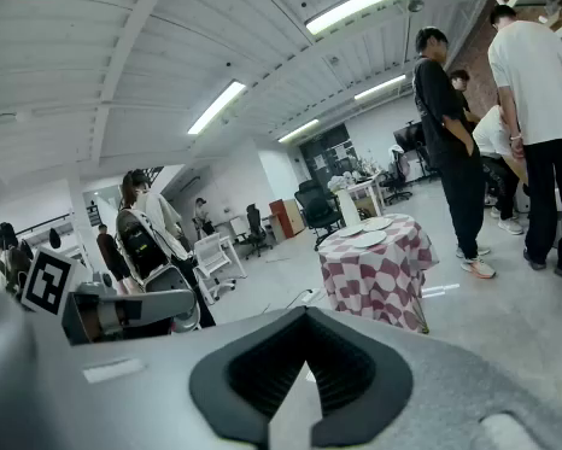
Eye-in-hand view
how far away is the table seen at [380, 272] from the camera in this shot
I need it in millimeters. 626 millimeters
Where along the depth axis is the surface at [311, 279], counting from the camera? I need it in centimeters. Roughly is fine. 202 centimeters
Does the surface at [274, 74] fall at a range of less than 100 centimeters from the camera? nope
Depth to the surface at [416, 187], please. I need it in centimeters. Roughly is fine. 387 centimeters
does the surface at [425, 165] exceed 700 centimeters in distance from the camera nope
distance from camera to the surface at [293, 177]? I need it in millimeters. 5190 millimeters
